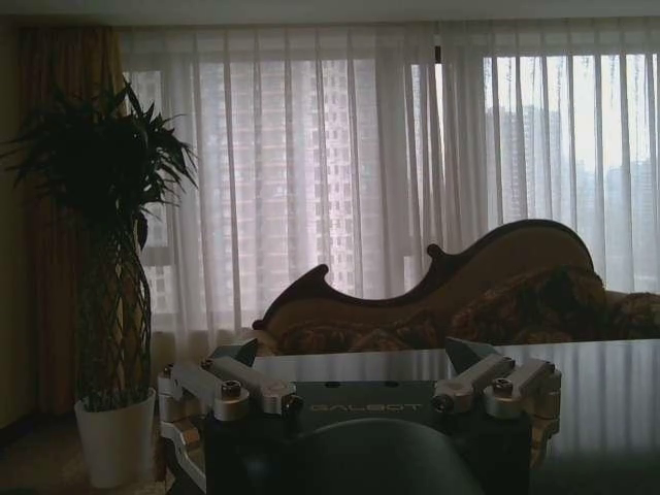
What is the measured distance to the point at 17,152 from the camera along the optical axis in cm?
222.8

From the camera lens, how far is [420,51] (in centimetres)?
253.8

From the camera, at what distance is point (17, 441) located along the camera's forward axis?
6.995 feet

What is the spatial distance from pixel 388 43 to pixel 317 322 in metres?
1.822

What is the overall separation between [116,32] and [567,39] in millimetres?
2779

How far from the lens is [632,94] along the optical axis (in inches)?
102.35

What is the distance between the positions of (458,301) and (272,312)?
86.9 centimetres

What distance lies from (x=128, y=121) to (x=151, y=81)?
1066 mm

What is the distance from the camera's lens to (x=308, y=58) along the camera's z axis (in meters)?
2.494

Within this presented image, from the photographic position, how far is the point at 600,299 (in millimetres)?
1696

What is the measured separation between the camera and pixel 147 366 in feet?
6.048

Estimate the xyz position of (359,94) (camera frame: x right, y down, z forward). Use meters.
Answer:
(0.175, -0.986, 2.514)

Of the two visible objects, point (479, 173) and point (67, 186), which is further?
point (479, 173)

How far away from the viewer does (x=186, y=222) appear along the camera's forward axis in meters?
2.504

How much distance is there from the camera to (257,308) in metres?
2.508

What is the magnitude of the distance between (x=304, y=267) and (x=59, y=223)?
142.5 centimetres

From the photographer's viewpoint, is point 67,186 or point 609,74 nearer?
point 67,186

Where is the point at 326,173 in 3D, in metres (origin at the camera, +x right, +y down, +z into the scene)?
(-0.029, -0.491, 2.517)

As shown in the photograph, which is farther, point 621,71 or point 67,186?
point 621,71

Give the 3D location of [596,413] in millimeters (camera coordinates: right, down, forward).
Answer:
(287, 173, 436)

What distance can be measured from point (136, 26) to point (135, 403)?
82.73 inches
